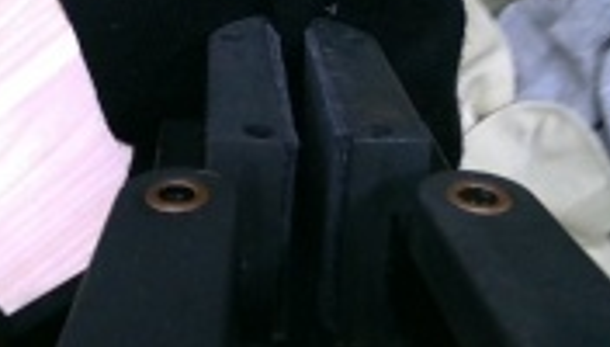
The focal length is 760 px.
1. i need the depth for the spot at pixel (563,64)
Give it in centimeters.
Approximately 36.7 cm.
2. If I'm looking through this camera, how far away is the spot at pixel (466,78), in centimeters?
Approximately 36.6 cm.
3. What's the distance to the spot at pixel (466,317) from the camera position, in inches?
Approximately 2.7 in.
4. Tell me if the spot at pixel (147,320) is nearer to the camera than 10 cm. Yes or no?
Yes.
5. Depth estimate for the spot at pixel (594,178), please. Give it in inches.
Approximately 14.1 in.
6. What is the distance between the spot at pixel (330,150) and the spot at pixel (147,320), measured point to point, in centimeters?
Approximately 3.5 cm.
